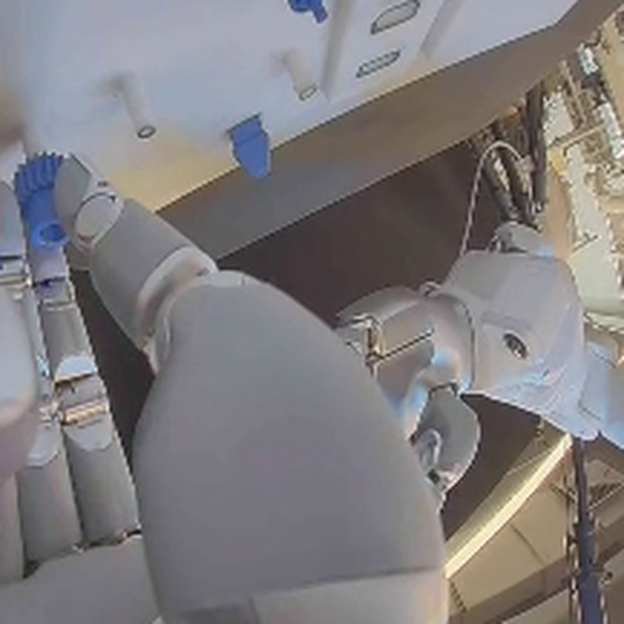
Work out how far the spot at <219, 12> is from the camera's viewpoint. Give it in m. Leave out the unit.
0.113
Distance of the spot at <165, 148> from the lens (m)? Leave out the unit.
0.182
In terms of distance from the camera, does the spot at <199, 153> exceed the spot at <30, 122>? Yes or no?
Yes
